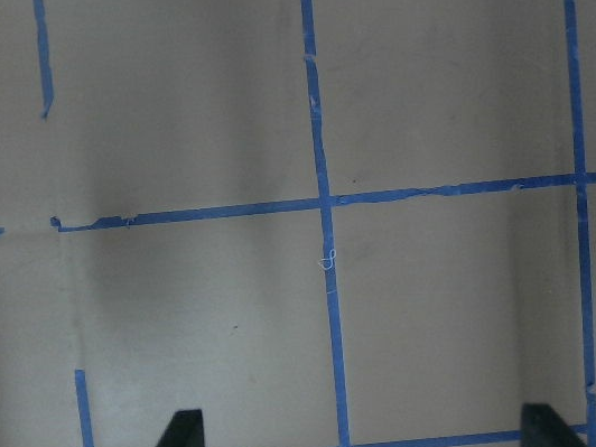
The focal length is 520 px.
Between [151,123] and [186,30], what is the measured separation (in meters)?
0.090

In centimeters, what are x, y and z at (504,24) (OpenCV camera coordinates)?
(18.7, -18.1, 46.7)

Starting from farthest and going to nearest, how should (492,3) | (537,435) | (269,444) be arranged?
1. (269,444)
2. (492,3)
3. (537,435)

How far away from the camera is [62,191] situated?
0.494m

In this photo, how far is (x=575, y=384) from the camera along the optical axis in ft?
1.583

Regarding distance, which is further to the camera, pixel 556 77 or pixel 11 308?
pixel 11 308

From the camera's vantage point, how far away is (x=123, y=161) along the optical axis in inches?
19.30

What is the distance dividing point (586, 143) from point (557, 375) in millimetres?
219

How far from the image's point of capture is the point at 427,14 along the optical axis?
0.470 m

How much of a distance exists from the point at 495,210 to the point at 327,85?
0.193 m

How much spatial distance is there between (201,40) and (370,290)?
27.7 cm

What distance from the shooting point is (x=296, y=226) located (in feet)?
1.596

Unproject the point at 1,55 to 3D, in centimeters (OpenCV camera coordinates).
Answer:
(-27.1, -15.4, 48.9)

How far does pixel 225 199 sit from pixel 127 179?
0.093 meters

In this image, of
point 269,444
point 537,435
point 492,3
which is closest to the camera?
point 537,435

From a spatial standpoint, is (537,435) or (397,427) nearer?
(537,435)

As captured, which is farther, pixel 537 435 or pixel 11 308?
pixel 11 308

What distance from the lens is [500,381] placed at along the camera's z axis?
486mm

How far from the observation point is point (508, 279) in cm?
48.0

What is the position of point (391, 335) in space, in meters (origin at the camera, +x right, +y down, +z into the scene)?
(0.088, 0.106, 0.488)

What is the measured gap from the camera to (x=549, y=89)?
0.468m

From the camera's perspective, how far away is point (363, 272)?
1.594ft

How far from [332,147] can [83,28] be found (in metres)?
0.251
